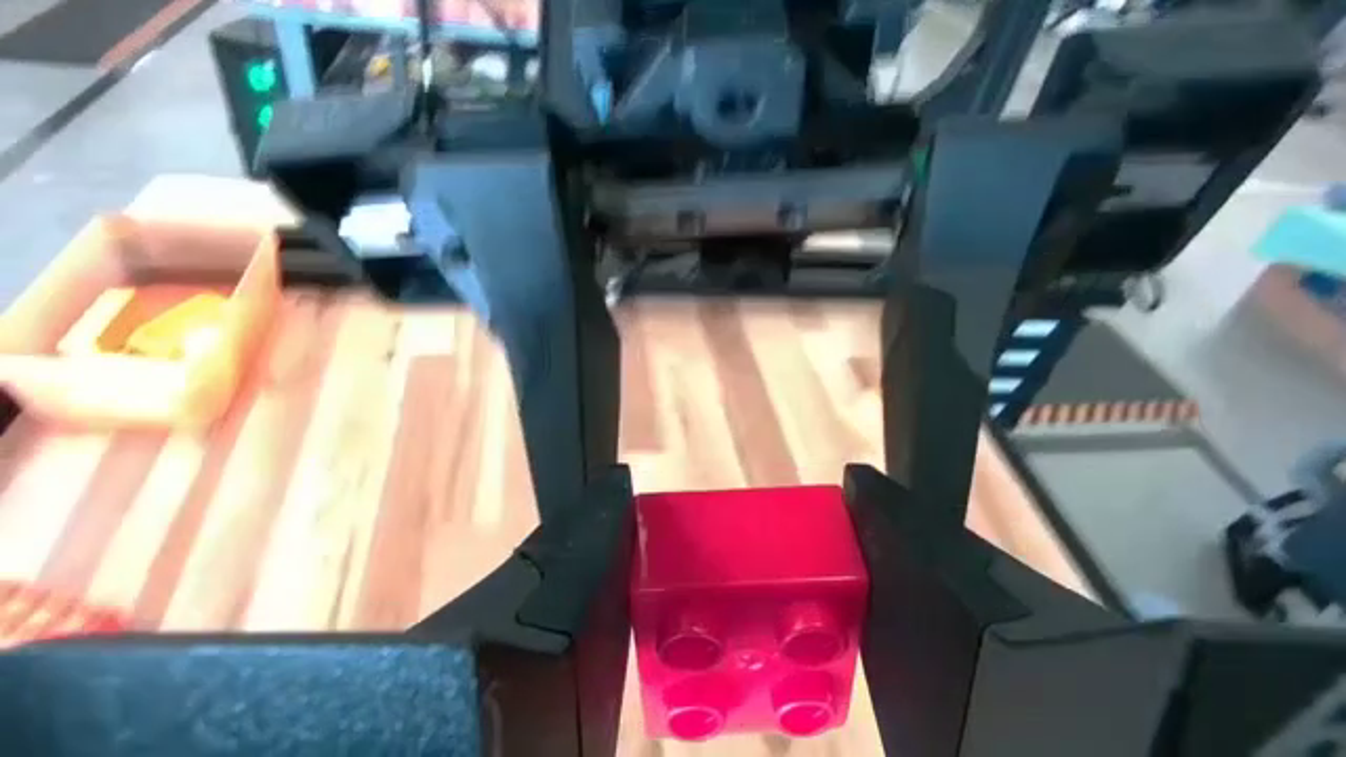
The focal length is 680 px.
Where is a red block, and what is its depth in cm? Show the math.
Pixel: (749, 581)
Edges: (634, 617), (863, 608)
Apparent span = sqrt((863 - 634)^2 + (617 - 608)^2) = 229 px
Real span: about 3.0 cm
Depth = focal length * real span / apparent span = 680 * 3.0 / 229 = 8.9 cm
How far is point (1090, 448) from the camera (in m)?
1.922
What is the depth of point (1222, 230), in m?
3.136
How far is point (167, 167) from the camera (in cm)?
233.6
